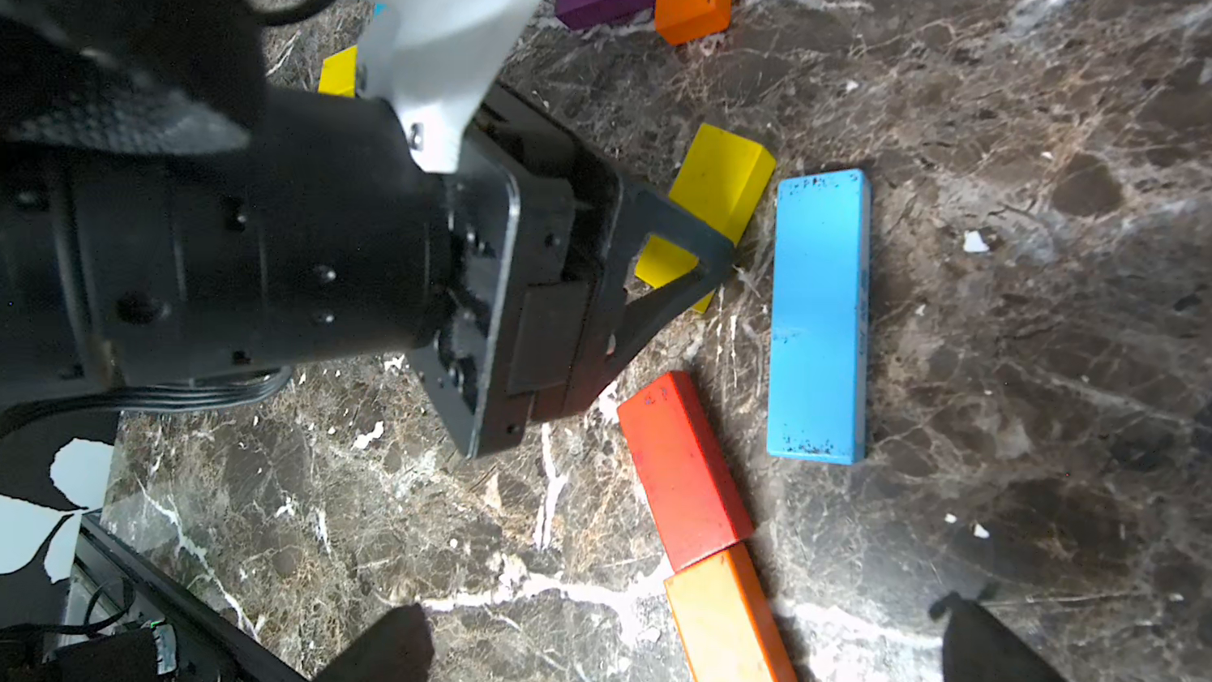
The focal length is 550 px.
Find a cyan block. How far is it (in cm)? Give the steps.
Pixel: (824, 203)
Edges: (815, 460), (823, 174)
Apparent size = sqrt((823 - 815)**2 + (460 - 174)**2) = 286 px
Physical size ~ 8.6 cm
Distance = focal length * physical size / apparent size = 550 * 8.6 / 286 = 16.5 cm
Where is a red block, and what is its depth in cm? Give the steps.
Pixel: (690, 487)
Edges: (642, 485), (721, 452)
Apparent size = sqrt((721 - 642)**2 + (485 - 452)**2) = 86 px
Physical size ~ 3.2 cm
Distance = focal length * physical size / apparent size = 550 * 3.2 / 86 = 20.5 cm
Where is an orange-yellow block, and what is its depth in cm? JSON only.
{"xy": [743, 674], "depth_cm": 17.2}
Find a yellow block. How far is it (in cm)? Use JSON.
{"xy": [727, 167], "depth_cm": 19.8}
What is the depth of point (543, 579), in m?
0.239
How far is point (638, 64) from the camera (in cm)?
24.7
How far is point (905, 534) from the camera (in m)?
0.166
